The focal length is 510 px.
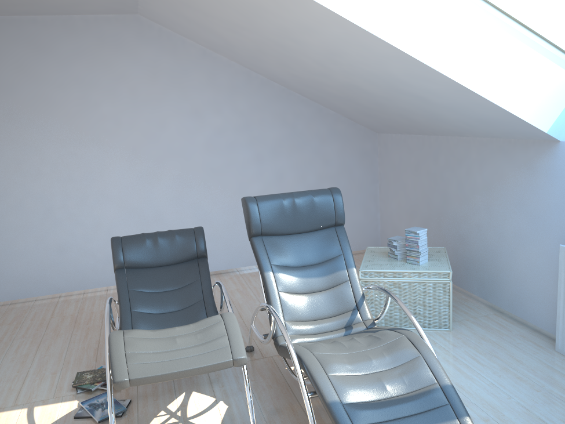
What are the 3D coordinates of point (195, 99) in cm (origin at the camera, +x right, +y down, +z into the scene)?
(-96, -125, 571)

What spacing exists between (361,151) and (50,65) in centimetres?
360

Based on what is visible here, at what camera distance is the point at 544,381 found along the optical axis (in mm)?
3347

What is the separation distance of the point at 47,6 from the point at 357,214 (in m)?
4.05

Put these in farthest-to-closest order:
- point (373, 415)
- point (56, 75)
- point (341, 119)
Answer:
1. point (341, 119)
2. point (56, 75)
3. point (373, 415)

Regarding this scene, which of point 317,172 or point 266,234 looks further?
point 317,172

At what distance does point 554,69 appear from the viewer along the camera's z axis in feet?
11.6

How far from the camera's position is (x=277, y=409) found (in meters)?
3.23

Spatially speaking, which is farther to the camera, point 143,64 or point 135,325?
point 143,64

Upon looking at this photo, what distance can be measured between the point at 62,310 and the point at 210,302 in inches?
90.4

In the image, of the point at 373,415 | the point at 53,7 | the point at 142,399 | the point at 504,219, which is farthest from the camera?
the point at 53,7

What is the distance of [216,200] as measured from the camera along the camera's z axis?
5966mm

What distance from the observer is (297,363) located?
2683 mm

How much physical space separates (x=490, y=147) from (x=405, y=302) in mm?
1501

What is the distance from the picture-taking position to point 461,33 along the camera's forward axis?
329 cm

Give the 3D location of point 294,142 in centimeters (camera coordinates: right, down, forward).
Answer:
(14, -83, 611)

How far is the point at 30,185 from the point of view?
17.7 feet

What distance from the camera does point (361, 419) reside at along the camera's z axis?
2.38 m

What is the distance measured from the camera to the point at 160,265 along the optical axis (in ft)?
13.2

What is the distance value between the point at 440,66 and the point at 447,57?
75 mm

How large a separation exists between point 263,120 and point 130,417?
3.67 meters

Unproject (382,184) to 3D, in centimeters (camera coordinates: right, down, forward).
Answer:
(125, -35, 639)
